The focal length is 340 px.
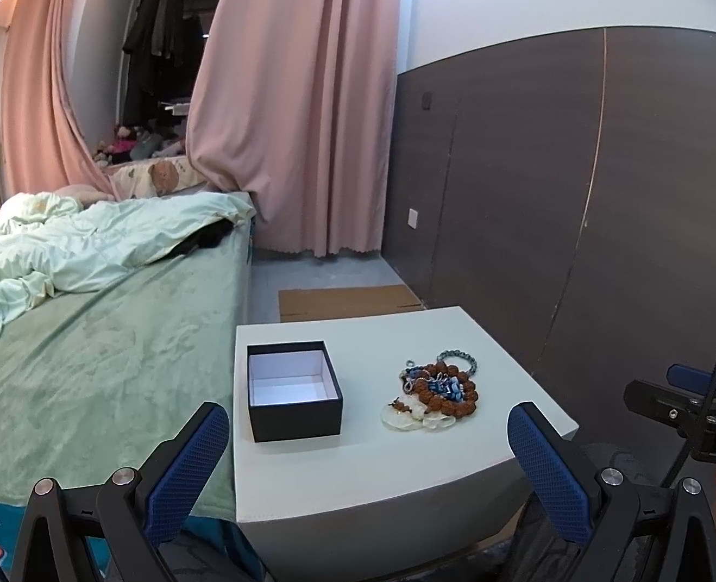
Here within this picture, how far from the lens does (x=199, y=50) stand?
5.880 feet

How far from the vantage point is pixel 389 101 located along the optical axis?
67.14 inches

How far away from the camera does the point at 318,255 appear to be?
194.9 cm

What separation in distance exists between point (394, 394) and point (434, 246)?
113.2 cm

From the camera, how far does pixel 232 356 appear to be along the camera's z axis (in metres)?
0.49

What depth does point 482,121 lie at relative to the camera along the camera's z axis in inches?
41.18

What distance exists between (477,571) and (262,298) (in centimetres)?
140.9

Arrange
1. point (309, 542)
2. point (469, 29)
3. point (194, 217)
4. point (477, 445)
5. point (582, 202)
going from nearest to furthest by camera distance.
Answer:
point (309, 542) < point (477, 445) < point (582, 202) < point (194, 217) < point (469, 29)

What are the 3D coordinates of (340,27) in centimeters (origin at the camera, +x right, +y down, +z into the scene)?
(-10.6, -142.9, 140.2)

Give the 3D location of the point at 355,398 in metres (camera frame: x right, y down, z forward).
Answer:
(-0.004, 0.141, 0.426)

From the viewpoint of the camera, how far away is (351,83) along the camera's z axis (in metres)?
1.56

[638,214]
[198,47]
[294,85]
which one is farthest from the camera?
[198,47]

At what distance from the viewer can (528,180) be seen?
870 millimetres

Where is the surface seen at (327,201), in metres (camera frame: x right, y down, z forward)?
(-0.173, -0.502, 1.828)

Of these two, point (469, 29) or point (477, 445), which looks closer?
point (477, 445)

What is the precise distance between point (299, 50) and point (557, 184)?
4.772 feet

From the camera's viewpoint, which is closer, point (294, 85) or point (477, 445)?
point (477, 445)

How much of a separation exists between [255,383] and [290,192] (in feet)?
4.96

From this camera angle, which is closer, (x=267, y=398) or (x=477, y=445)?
(x=477, y=445)

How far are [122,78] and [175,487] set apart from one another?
3.05 meters

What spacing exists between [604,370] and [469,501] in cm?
53.5

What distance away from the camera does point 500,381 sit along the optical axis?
460mm

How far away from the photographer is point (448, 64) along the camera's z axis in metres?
1.19
